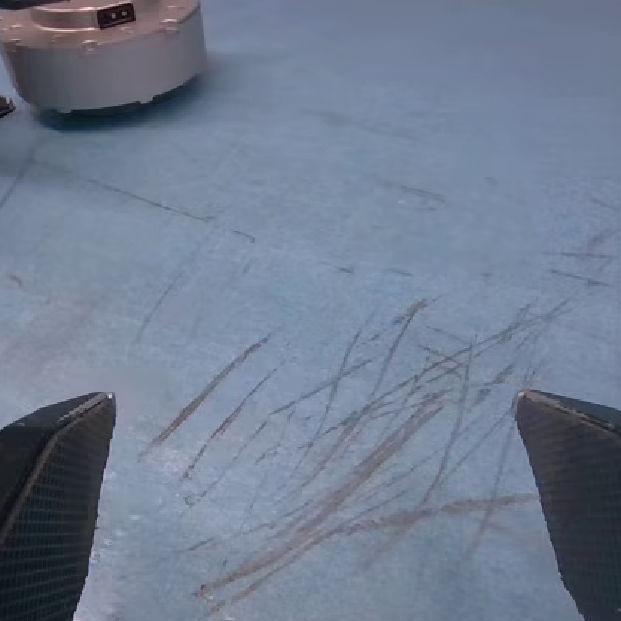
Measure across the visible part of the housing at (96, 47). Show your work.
Actual size ~ 9.1 cm
Opposite edges: (3, 58), (203, 35)
Size in pixels = sqrt((203 - 3)**2 + (58 - 35)**2) = 201 px
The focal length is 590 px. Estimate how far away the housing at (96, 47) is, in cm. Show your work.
Depth = focal length * actual size / size in pixels = 590 * 9.1 / 201 = 26.7 cm
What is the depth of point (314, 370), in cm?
15.9
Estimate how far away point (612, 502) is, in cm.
7.6
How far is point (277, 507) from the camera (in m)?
0.13
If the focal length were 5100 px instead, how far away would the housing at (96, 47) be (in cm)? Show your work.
Depth = focal length * actual size / size in pixels = 5100 * 9.1 / 201 = 230.9 cm
